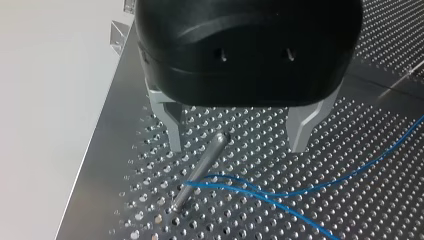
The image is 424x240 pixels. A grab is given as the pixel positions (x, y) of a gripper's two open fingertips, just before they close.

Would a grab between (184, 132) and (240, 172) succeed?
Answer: Yes

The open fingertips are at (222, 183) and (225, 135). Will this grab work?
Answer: Yes

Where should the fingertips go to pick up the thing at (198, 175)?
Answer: [[200, 131], [227, 177]]

